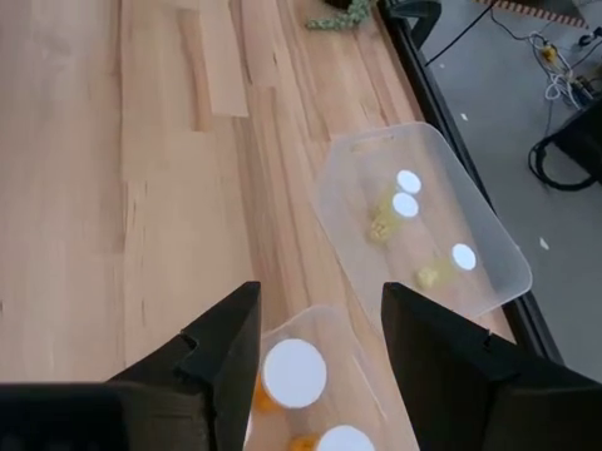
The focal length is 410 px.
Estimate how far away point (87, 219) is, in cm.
35.3
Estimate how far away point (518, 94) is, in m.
2.355
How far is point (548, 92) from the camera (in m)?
2.474
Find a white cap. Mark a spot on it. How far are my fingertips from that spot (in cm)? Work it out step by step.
Where the fingertips would meet: at (329, 297), depth: about 10.9 cm
White cap: at (296, 373), depth: about 27.6 cm
Forward = object depth - fingertip depth = 27.6 - 10.9 = 16.7 cm
Right of the fingertips: about -0.6 cm
Down from the fingertips: about 8.0 cm
Straight-line distance = sqrt(forward^2 + right^2 + down^2) = sqrt(16.7^2 + (-0.6)^2 + 8.0^2) = 18.5 cm
